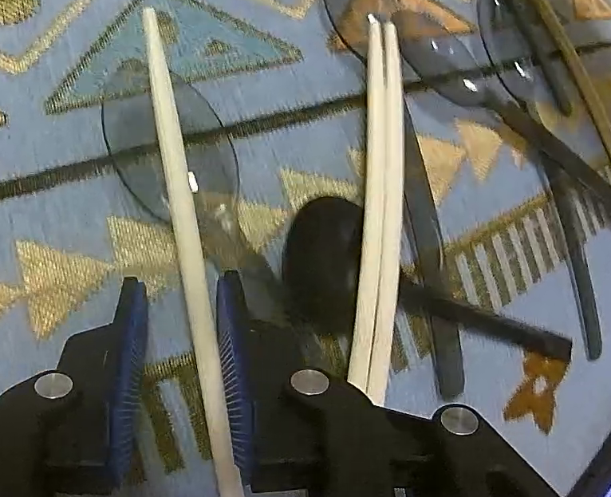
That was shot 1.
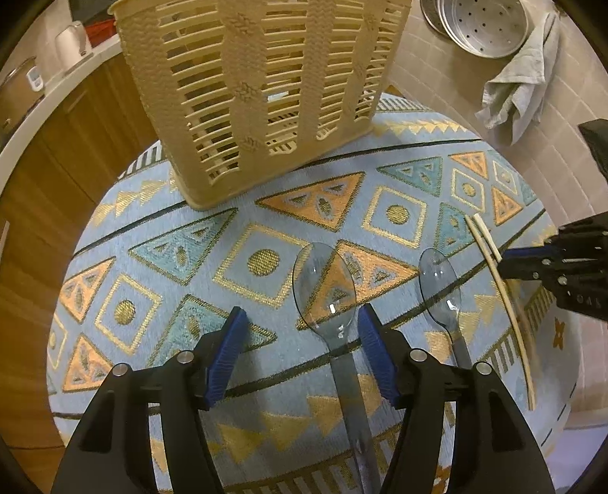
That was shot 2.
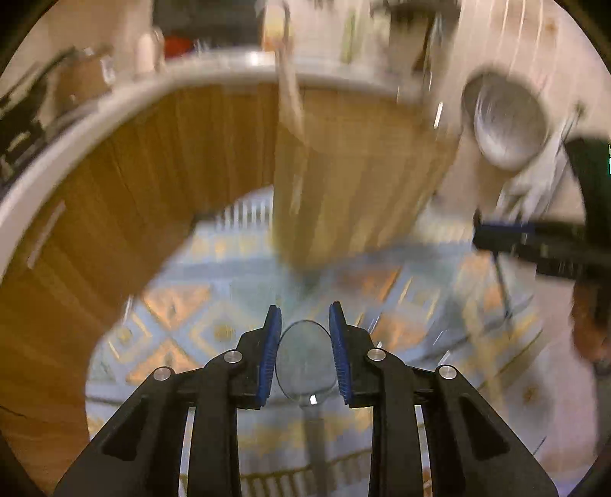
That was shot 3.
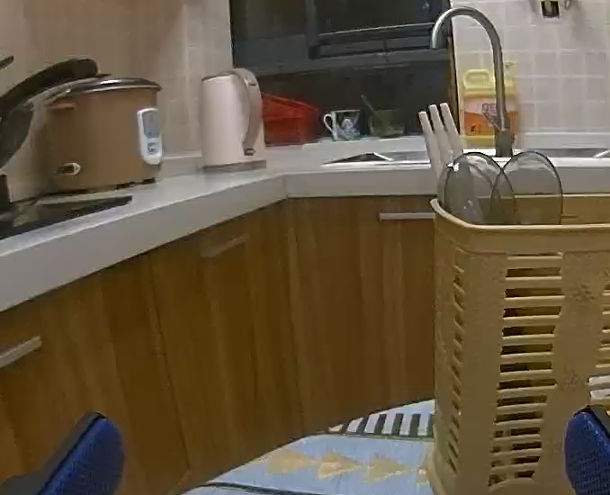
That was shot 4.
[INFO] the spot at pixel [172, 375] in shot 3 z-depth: 6.4 cm
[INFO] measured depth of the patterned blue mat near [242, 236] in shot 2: 15.0 cm
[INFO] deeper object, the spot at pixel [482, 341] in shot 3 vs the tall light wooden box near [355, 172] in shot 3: the spot at pixel [482, 341] in shot 3
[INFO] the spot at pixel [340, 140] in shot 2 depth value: 18.7 cm
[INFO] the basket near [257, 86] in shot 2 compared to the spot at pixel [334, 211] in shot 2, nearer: the basket near [257, 86] in shot 2
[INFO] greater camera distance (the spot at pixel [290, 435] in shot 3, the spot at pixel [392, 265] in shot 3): the spot at pixel [392, 265] in shot 3
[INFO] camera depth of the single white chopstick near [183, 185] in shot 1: 13.4 cm
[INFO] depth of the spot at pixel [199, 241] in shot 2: 14.6 cm
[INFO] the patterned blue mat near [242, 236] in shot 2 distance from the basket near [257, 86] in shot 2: 9.2 cm
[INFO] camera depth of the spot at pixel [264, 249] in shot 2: 14.7 cm
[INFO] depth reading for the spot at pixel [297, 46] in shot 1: 16.8 cm
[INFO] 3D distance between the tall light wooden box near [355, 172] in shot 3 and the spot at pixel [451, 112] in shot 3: 86.5 cm
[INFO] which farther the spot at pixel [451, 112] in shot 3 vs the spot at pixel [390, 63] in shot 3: the spot at pixel [390, 63] in shot 3
